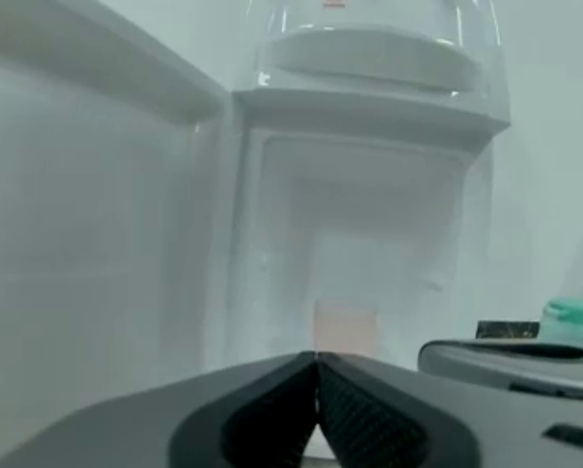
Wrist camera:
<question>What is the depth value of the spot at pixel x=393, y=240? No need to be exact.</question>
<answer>The camera is 40 cm from the spot at pixel x=393, y=240.</answer>
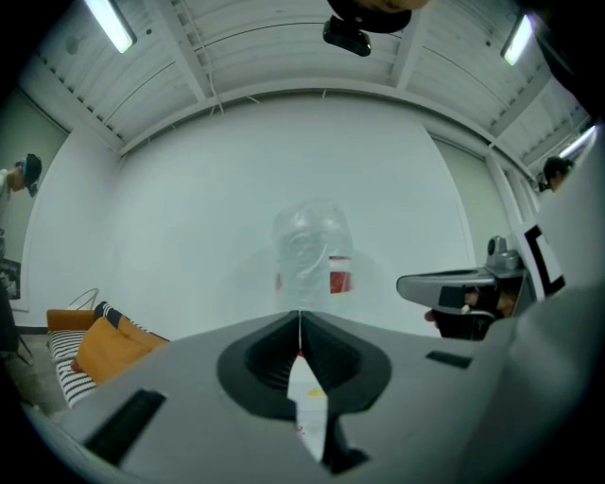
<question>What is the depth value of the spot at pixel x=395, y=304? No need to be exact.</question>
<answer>The camera is 58 cm from the spot at pixel x=395, y=304.</answer>
